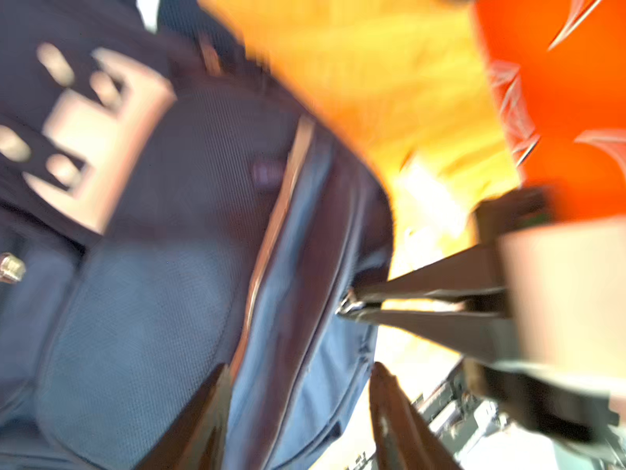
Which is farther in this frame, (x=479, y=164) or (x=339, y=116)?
(x=479, y=164)

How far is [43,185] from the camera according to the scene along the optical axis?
0.521ft

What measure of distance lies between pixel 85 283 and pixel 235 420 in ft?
0.410

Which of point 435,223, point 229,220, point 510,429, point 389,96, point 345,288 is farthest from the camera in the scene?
point 510,429

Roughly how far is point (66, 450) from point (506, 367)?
245mm

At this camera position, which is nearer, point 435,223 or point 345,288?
point 345,288

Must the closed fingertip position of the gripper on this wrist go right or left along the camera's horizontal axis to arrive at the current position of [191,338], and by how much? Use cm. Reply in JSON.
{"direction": "left", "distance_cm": 7.0}

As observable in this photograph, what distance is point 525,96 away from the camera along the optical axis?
0.547m

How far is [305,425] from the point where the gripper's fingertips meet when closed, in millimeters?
105

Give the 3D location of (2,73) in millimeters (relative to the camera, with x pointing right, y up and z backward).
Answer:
(-204, 98, -156)

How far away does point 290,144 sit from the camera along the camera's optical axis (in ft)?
0.531

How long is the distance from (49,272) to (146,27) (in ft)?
0.608

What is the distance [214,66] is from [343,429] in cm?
28.0

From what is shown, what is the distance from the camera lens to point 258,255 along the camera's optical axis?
0.535 feet

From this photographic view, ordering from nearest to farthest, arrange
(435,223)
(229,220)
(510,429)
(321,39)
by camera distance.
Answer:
(229,220) → (321,39) → (435,223) → (510,429)

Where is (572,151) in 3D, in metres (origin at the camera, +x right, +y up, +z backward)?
(0.490, 0.149, -0.527)

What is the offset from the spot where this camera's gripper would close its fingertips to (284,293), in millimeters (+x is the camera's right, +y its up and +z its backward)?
(-10, 16, -61)

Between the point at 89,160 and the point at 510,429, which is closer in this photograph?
the point at 89,160

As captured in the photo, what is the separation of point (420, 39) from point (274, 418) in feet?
1.721

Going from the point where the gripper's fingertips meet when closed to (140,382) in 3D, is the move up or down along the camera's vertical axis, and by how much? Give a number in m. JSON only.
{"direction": "down", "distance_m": 0.039}

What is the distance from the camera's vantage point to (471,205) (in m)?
0.470

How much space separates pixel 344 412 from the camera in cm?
18.1

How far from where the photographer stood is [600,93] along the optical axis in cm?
46.7

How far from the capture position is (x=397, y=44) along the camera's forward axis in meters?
0.410

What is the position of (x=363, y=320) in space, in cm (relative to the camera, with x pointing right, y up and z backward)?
(2.7, -4.3, -14.6)

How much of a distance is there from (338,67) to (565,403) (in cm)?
37.6

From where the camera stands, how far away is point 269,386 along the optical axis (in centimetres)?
15.5
